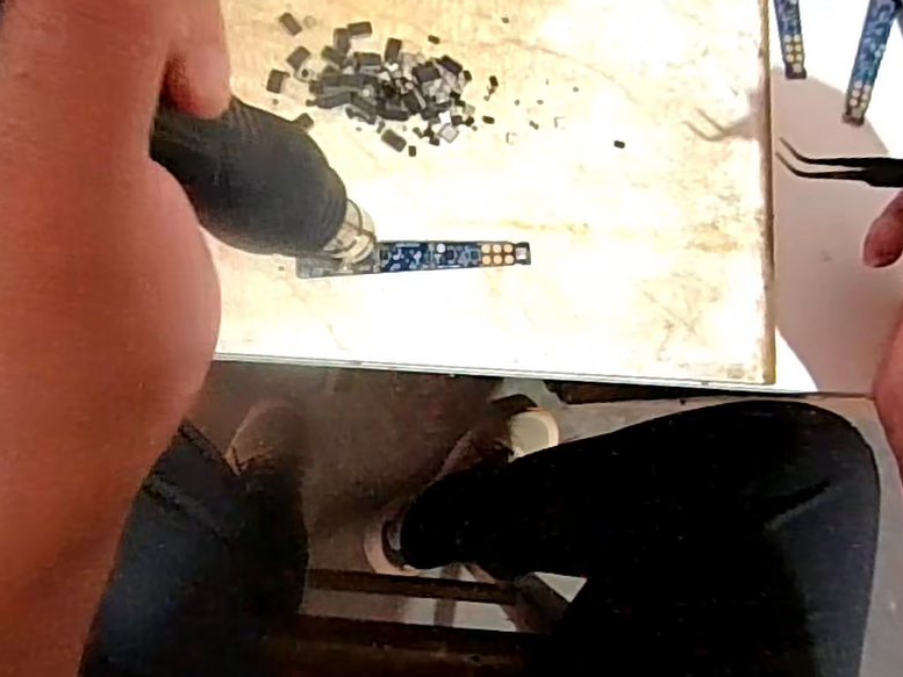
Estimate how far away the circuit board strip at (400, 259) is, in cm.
33.2
